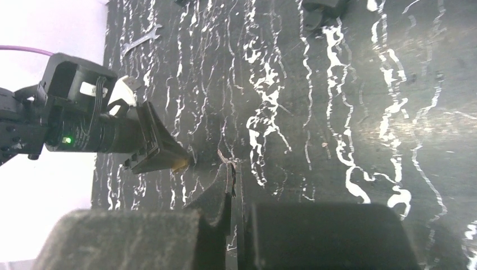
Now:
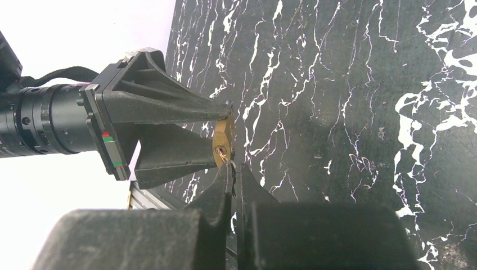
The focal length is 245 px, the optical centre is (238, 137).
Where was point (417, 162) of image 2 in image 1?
[260, 154]
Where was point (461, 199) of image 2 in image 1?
[278, 169]
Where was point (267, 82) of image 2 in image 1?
[178, 119]
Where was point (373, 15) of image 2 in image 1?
[230, 73]
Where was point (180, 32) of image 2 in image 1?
hidden
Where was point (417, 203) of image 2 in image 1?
[263, 177]
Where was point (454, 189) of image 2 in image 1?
[275, 165]
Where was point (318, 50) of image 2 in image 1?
[205, 96]
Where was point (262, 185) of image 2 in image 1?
[184, 192]
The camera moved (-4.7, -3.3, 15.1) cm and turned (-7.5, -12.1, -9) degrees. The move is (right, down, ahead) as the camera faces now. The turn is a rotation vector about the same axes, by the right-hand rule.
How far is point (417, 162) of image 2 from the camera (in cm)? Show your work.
Same point in image 1: (260, 154)
Lens distortion: small
Without the rotation = (260, 154) rotated by (7.5, 12.1, 9) degrees = (313, 129)
Parallax in x = 313 - 417 = -104 px
Pixels from centre = 313 - 238 = 75 px
Depth = (focal length * move right - pixels from centre * move ahead) / parallax = (245 * (-4.7) - 75 * 15.1) / (-104) = (-1151.5 - 1132.5) / (-104) = -2284 / (-104) = 22.0 cm
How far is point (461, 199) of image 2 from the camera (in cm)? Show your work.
Same point in image 1: (278, 169)
Lens distortion: small
Without the rotation = (278, 169) rotated by (7.5, 12.1, 9) degrees = (330, 148)
Parallax in x = 330 - 461 = -131 px
Pixels from centre = 330 - 238 = 92 px
Depth = (focal length * move right - pixels from centre * move ahead) / parallax = (245 * (-4.7) - 92 * 15.1) / (-131) = (-1151.5 - 1389.2) / (-131) = -2540.7 / (-131) = 19.4 cm
